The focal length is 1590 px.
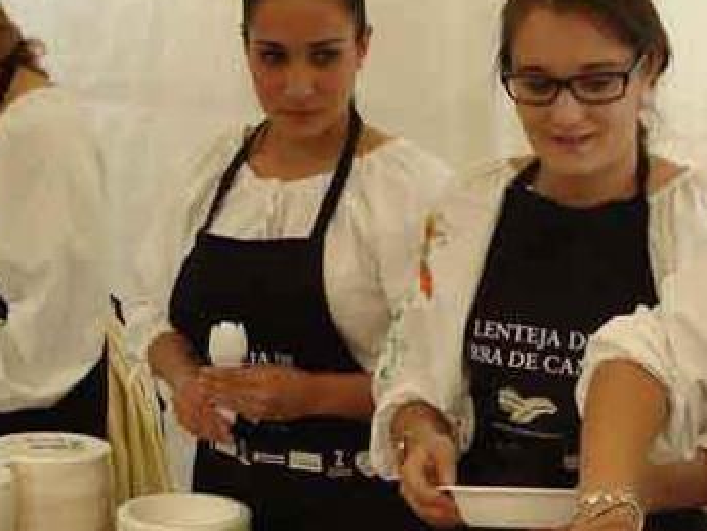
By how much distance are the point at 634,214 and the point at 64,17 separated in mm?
2624

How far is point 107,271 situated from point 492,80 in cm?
93

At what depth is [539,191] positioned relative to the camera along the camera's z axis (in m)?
2.35

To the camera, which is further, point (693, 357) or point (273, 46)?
point (273, 46)

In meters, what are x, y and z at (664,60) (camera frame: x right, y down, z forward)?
(0.44, -0.29, 2.22)

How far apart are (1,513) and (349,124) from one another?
951 millimetres

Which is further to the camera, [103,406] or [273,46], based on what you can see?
[103,406]

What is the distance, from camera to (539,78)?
2.17 metres

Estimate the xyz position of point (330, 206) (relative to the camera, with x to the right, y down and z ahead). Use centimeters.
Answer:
(-4, -10, 261)

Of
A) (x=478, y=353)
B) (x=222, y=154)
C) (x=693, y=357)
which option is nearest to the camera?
(x=693, y=357)

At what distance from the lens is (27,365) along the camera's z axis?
2984 mm

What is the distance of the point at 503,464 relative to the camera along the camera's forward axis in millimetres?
2269

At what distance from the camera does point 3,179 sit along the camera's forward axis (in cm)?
303

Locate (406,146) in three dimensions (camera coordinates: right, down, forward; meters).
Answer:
(0.09, -0.20, 2.67)

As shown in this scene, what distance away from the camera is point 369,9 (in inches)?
144

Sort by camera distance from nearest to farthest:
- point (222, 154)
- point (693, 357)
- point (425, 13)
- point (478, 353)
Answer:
point (693, 357)
point (478, 353)
point (222, 154)
point (425, 13)

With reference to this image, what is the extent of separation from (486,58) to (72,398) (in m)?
1.15

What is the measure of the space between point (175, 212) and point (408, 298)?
23.4 inches

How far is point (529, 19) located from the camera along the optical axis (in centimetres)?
218

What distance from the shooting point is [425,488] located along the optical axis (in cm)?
199

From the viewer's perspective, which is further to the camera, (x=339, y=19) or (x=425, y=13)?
(x=425, y=13)

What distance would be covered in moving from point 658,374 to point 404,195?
37.7 inches

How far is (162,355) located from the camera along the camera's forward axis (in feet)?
9.01
